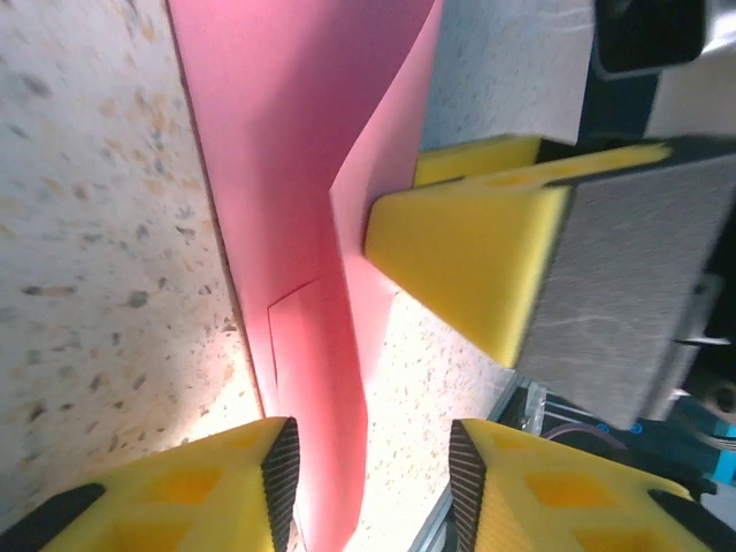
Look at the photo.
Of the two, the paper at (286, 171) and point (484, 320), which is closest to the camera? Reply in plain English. Should be point (484, 320).
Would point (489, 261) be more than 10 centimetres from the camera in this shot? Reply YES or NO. NO
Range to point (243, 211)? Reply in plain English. 9.8 centimetres, roughly.
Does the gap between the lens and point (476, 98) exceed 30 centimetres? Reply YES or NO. NO
